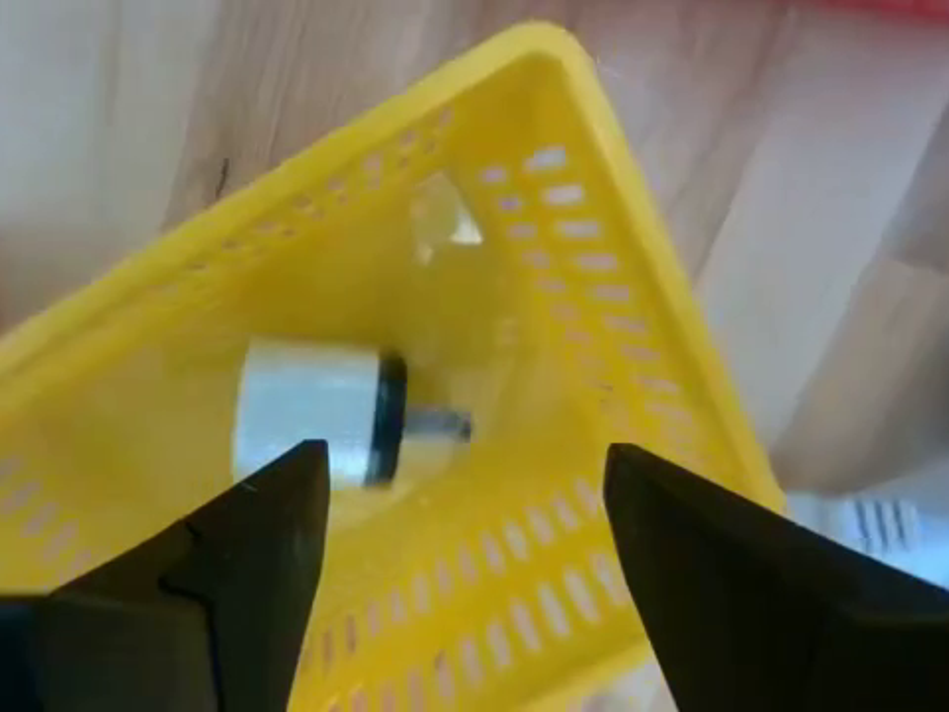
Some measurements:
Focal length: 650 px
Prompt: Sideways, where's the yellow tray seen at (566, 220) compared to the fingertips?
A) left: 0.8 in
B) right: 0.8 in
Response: B

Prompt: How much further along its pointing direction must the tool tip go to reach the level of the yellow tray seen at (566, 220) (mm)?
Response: 28 mm.

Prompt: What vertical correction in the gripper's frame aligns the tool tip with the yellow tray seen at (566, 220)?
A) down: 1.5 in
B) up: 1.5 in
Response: B

